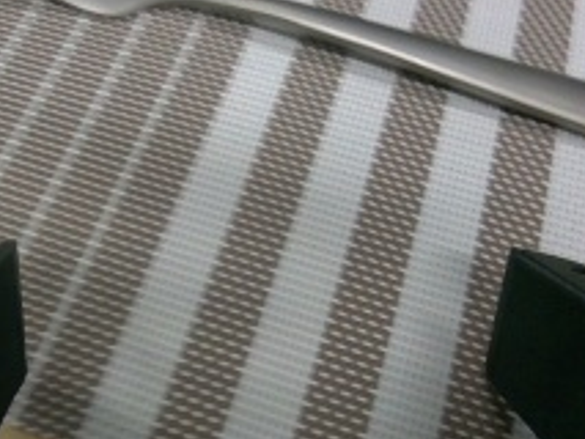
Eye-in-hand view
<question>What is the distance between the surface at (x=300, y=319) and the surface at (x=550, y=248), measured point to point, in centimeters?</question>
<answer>Looks like 5.0 centimeters.</answer>
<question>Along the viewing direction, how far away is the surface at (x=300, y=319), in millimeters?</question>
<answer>Its depth is about 109 millimeters.</answer>
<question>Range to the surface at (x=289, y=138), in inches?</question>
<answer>The surface at (x=289, y=138) sits about 5.0 inches away.</answer>
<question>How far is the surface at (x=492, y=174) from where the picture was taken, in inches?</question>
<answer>The camera is 5.0 inches from the surface at (x=492, y=174).</answer>
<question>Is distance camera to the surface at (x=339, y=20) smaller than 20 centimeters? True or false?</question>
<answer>true</answer>
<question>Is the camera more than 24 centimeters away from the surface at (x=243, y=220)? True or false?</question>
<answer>false</answer>
